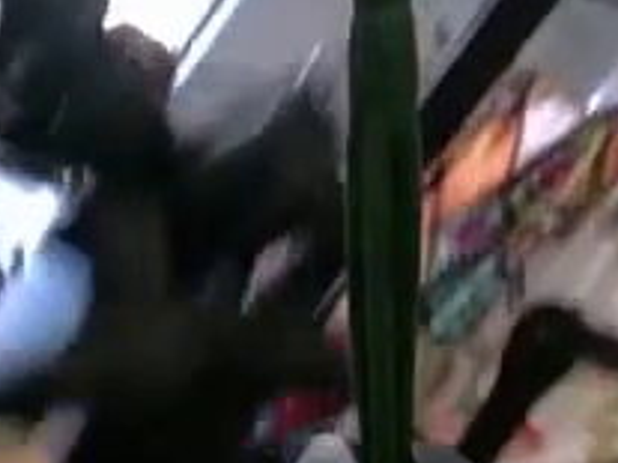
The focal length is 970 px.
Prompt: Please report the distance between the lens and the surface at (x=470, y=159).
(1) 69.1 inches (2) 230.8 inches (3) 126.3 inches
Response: (3) 126.3 inches

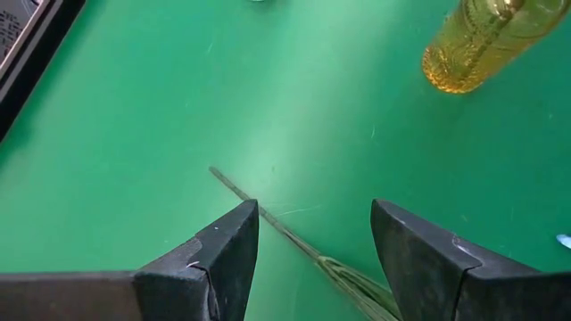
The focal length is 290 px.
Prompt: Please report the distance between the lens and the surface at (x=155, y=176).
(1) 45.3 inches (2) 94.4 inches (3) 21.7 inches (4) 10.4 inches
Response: (4) 10.4 inches

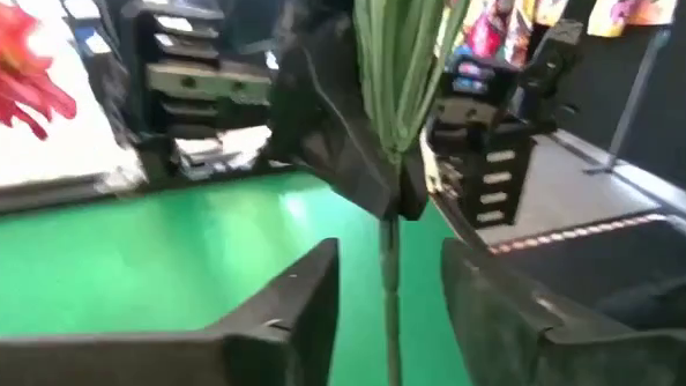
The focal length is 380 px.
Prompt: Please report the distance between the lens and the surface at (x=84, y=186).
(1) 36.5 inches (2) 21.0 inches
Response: (2) 21.0 inches

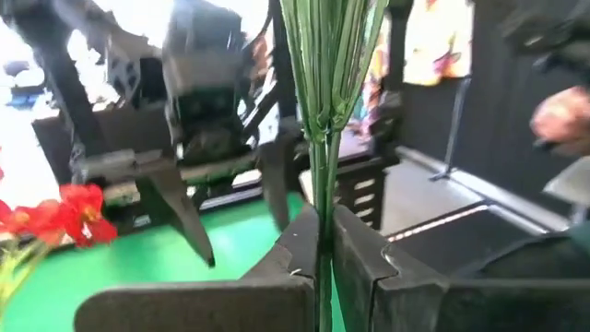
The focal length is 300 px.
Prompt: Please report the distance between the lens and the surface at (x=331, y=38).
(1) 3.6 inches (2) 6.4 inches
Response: (1) 3.6 inches

